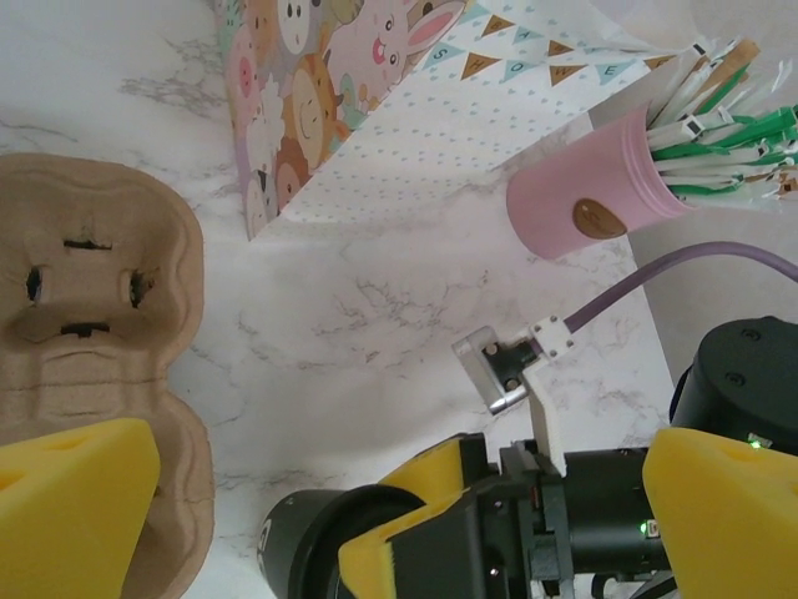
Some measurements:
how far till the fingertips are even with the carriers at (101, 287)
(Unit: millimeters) Still 162 mm.
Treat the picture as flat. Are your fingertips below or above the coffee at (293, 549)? In the picture, the fingertips are above the coffee at (293, 549).
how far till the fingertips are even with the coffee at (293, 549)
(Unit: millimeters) Still 78 mm.
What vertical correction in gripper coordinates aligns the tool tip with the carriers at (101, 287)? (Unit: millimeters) Shift 53 mm down.
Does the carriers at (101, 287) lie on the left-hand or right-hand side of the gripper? Left, judging by the image.
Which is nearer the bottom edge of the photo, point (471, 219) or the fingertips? The fingertips are closer to the bottom edge than point (471, 219).
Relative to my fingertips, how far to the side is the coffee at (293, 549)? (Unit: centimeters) 5.4 cm to the left.
